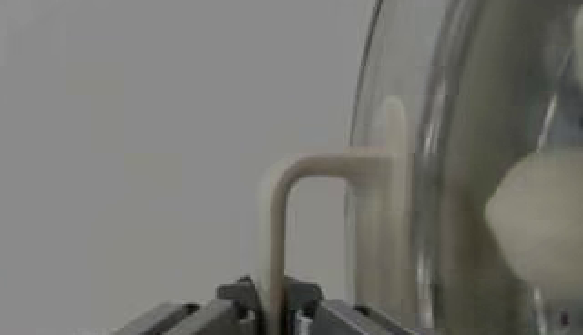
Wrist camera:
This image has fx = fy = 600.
Input: What's the distance to the spot at column 153, row 95 from the camera position?
Output: ~505 mm.
Input: How far is the spot at column 241, row 181 from where the picture was taken?
Output: ~515 mm.
Input: Tell me the distance between the spot at column 128, row 166 and the spot at column 153, row 95.
Output: ~65 mm.
Input: Is the spot at column 144, row 117 in excess of 800 mm from the lens? Answer yes or no.
Output: No.
